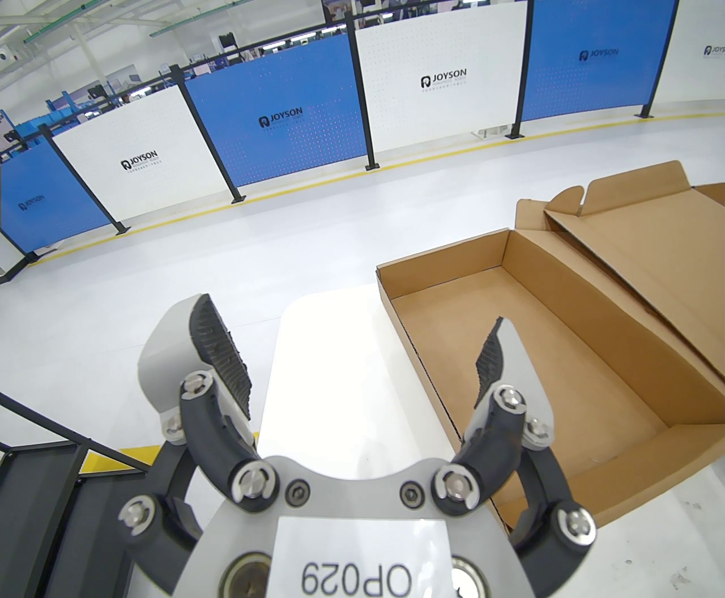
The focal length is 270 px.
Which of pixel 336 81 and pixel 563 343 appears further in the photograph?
pixel 336 81

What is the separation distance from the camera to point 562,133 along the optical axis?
2.328 metres

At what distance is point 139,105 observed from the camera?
79.25 inches

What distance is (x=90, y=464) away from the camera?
3.562 feet

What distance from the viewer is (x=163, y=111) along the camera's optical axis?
2.072m

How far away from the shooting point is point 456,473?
6.1cm

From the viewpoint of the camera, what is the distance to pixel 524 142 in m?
2.324

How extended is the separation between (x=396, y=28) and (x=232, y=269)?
2097 mm

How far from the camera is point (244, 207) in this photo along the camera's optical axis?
96.58 inches

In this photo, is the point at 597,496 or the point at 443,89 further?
the point at 443,89

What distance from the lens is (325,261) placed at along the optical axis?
67.09 inches

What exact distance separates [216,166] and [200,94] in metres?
0.569

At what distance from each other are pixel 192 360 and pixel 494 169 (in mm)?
2560

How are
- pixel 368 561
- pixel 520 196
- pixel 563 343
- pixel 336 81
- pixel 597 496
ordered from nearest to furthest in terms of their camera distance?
pixel 368 561 → pixel 597 496 → pixel 563 343 → pixel 520 196 → pixel 336 81

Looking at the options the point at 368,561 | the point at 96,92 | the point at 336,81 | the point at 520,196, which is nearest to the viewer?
the point at 368,561

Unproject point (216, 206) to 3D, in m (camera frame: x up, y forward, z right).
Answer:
(0.942, 2.585, -1.294)

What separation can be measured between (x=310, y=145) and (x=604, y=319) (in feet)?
8.638

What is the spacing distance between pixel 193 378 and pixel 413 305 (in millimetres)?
351

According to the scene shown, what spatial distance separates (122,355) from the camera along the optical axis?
1.486 m

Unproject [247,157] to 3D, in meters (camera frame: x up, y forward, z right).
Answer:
(1.330, 2.415, -0.936)

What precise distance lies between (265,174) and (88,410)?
223.8cm

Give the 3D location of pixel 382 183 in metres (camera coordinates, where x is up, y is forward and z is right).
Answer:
(1.013, 2.265, 0.266)
